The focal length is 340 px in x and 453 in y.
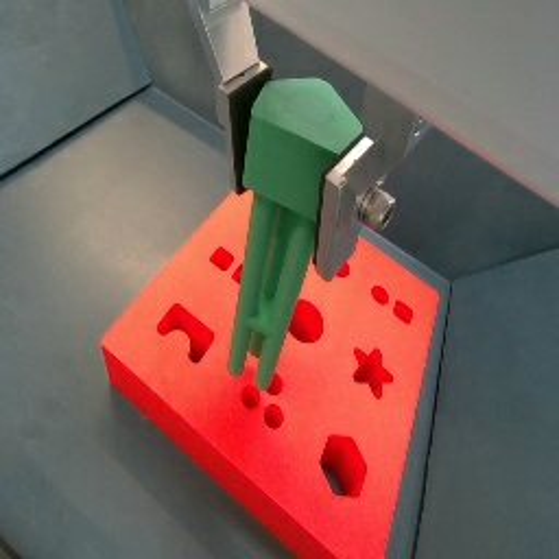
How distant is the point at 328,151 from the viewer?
0.405ft

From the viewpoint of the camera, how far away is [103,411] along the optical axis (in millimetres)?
277

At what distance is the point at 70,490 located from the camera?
24.6cm

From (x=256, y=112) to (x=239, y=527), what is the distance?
23.0 centimetres

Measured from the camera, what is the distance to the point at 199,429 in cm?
23.7

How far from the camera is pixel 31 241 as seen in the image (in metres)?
0.342

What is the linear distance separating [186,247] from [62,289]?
12.5cm

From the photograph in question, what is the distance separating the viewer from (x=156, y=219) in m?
0.391

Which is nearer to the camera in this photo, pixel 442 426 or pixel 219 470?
pixel 219 470

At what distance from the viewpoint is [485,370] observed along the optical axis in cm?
33.5

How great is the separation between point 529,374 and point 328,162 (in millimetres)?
296

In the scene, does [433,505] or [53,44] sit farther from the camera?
[53,44]

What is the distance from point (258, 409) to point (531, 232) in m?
0.356

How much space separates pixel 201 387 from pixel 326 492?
104 mm

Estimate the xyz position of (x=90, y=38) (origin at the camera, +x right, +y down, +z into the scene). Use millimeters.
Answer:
(-247, -245, 456)

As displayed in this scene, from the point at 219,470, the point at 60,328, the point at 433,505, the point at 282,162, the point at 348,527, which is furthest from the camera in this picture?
the point at 60,328

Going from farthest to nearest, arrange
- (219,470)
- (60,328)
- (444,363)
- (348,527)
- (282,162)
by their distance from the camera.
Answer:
(444,363), (60,328), (219,470), (348,527), (282,162)

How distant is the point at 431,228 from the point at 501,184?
82 millimetres

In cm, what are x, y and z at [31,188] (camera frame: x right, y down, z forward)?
(-26.8, -7.6, 37.5)

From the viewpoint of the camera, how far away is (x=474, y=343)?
0.361 metres

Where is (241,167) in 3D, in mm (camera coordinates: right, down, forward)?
(-14, -36, 146)

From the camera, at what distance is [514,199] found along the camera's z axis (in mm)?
386

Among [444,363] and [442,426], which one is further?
[444,363]
